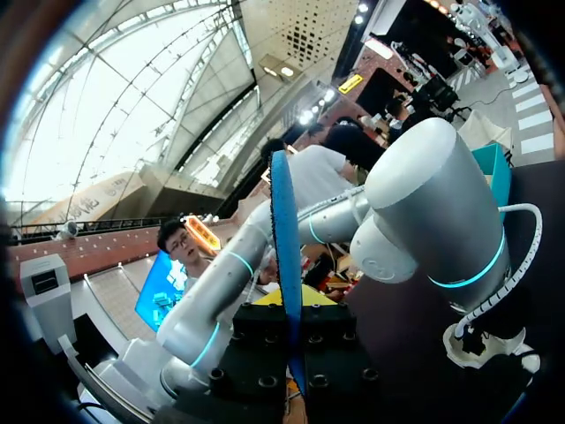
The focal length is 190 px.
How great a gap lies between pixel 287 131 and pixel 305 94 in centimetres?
164.2

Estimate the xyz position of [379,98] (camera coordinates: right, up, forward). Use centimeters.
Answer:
(254.8, 361.8, 440.1)

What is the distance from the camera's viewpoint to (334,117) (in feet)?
18.323

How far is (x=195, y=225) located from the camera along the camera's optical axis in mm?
4600

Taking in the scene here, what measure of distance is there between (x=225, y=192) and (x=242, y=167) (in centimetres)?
120.0

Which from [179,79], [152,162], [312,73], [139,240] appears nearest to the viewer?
[139,240]

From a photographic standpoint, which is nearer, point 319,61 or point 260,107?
point 319,61

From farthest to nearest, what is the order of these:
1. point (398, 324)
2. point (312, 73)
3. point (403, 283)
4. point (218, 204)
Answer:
point (218, 204), point (312, 73), point (403, 283), point (398, 324)

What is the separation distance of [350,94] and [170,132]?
18.229ft

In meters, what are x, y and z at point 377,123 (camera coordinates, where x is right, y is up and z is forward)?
(2.233, 2.565, 4.255)

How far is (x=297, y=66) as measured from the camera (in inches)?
188.03

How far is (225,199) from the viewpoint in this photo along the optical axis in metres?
6.988

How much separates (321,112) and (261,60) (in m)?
2.871

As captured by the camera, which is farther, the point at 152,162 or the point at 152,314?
the point at 152,162

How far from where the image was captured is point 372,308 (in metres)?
0.635

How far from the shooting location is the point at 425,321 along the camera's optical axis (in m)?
0.377

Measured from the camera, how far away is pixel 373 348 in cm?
46.5

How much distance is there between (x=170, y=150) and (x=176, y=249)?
5114 millimetres

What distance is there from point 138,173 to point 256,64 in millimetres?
5004

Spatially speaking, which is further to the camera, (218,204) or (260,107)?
(218,204)

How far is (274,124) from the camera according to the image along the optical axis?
6.101 meters

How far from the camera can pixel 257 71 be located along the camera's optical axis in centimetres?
482.1

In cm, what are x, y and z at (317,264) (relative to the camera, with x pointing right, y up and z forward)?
(30.4, -65.5, 251.4)
